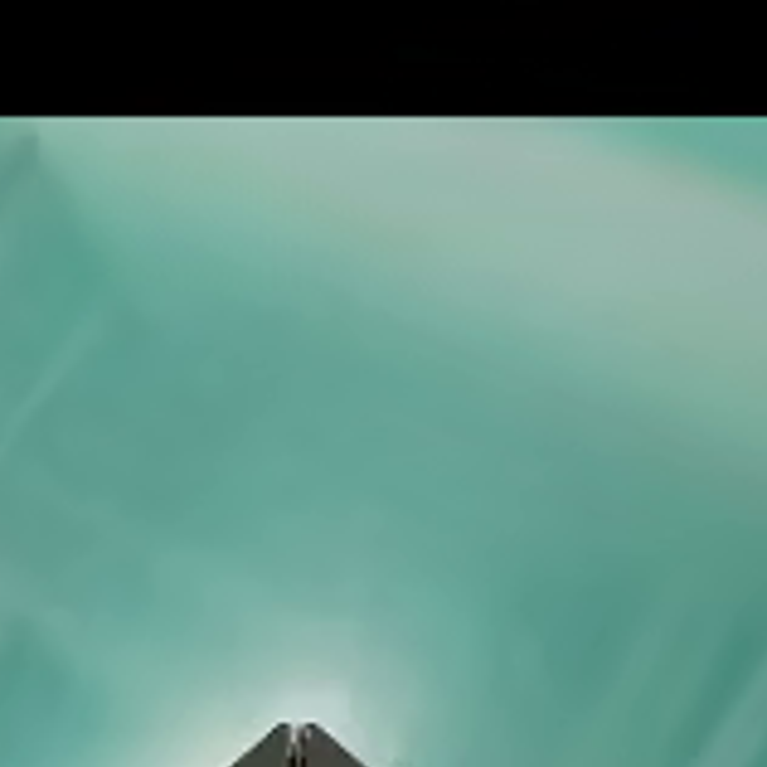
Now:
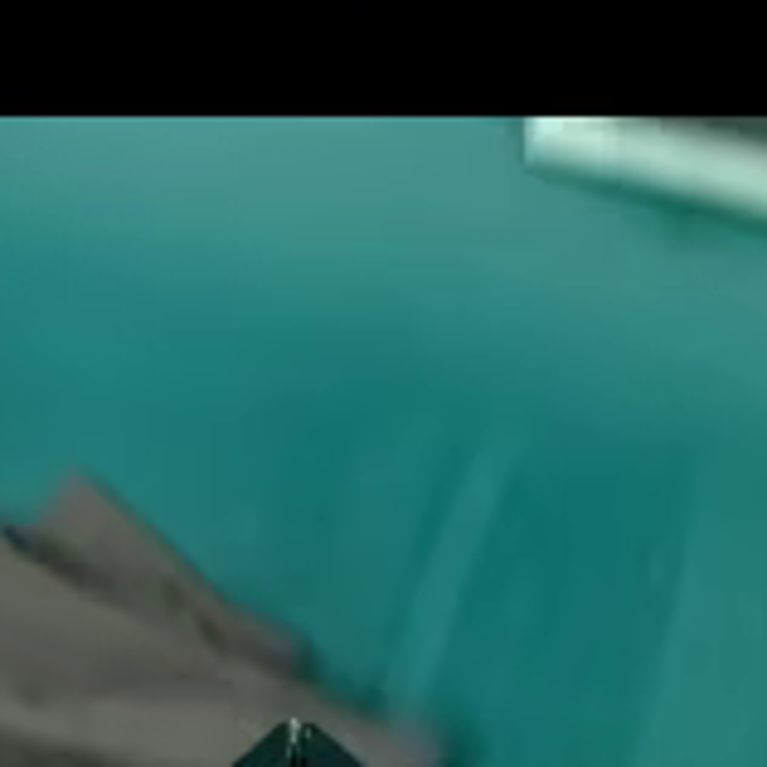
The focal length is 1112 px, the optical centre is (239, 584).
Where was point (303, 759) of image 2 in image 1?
on the gripper
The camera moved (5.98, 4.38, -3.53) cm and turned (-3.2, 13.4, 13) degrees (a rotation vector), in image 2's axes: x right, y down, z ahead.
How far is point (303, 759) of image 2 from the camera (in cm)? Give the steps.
Same point in image 1: it moves with the camera, so can't triangulate
Depth ≈ 15.1 cm
